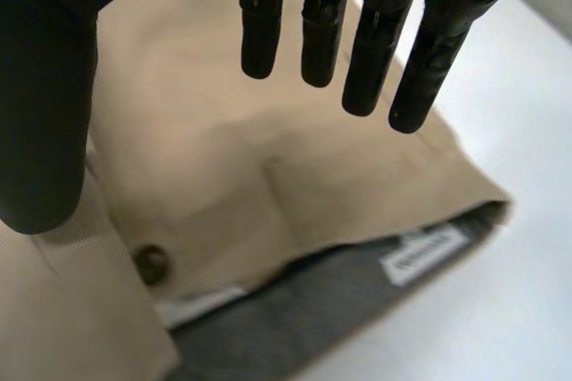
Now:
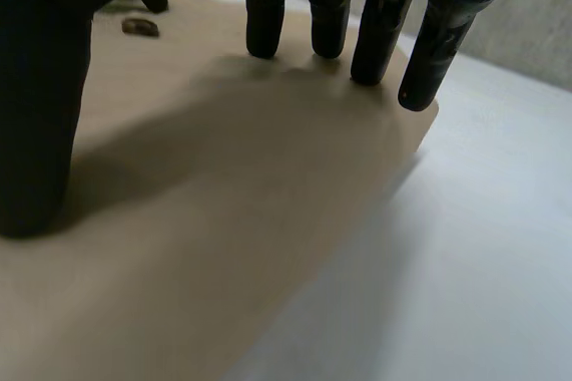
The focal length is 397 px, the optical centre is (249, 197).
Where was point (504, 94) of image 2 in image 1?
[486, 21]
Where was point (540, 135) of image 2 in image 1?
[479, 61]
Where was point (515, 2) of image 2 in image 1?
out of view
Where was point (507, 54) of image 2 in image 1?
out of view
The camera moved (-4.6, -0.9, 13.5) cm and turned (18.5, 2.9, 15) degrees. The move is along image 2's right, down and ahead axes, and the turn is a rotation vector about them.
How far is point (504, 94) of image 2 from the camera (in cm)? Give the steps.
In image 1: (486, 21)
Lens distortion: small
Corrected for the turn = (486, 21) rotated by (-18.5, -2.9, -15) degrees = (407, 116)
Parallax in x = 407 - 504 = -97 px
Pixels from centre = 407 - 249 = 158 px
Depth = (focal length * move right - pixels from centre * move ahead) / parallax = (397 * (-4.6) - 158 * 13.5) / (-97) = (-1826.2 - 2133) / (-97) = -3959.2 / (-97) = 40.8 cm
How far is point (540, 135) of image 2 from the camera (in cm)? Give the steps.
In image 1: (479, 61)
Lens distortion: small
Corrected for the turn = (479, 61) rotated by (-18.5, -2.9, -15) degrees = (415, 148)
Parallax in x = 415 - 540 = -125 px
Pixels from centre = 415 - 249 = 166 px
Depth = (focal length * move right - pixels from centre * move ahead) / parallax = (397 * (-4.6) - 166 * 13.5) / (-125) = (-1826.2 - 2241) / (-125) = -4067.2 / (-125) = 32.5 cm
